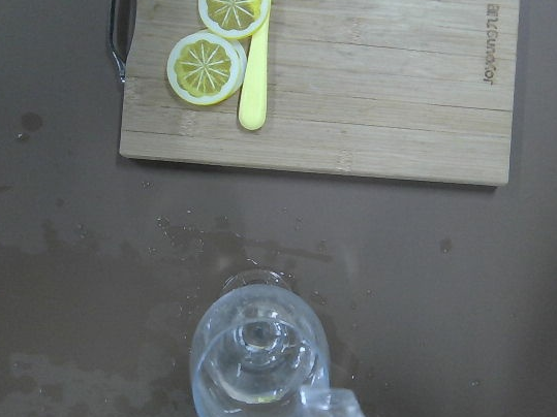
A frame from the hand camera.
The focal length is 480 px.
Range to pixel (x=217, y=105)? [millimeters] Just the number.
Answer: 396
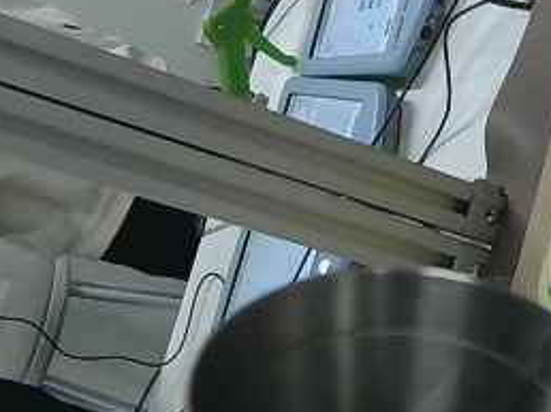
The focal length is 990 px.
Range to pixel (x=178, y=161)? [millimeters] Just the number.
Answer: 488
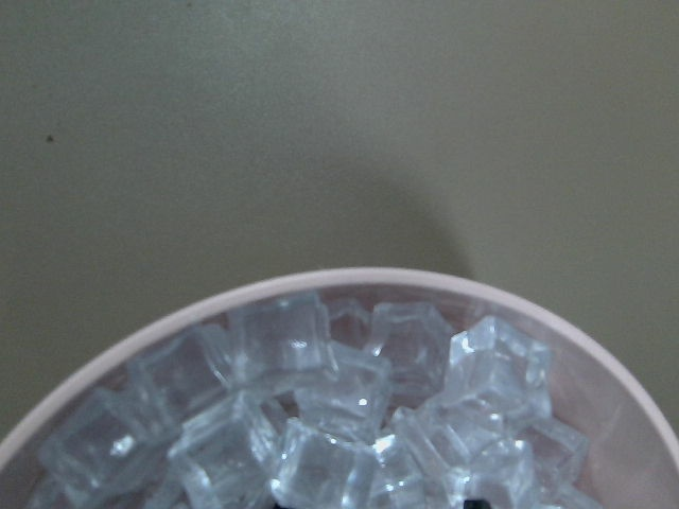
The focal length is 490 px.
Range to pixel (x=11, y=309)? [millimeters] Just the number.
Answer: 188
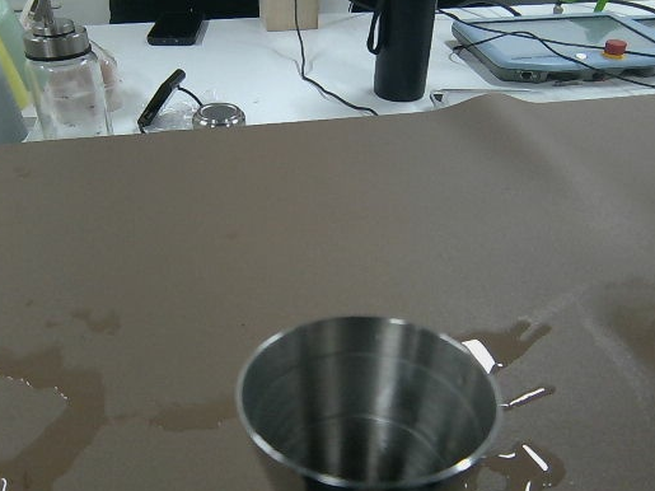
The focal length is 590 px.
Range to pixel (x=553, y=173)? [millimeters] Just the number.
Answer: 437
